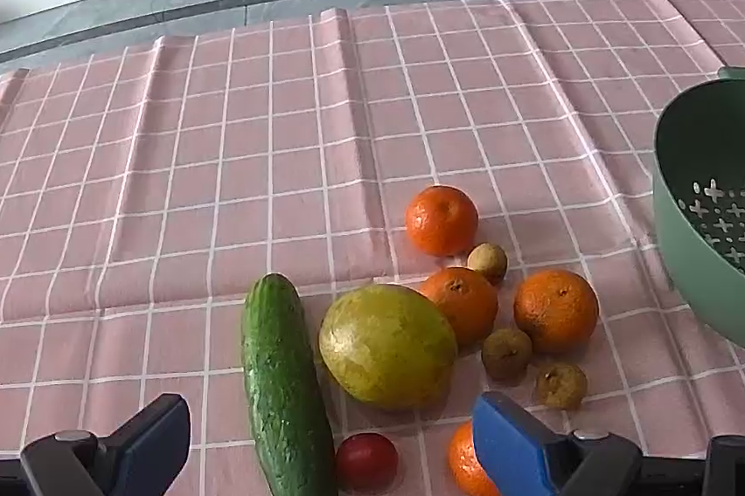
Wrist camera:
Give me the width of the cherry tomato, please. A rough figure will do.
Approximately 3 cm.
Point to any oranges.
(557, 310)
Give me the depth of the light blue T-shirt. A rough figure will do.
Not found.
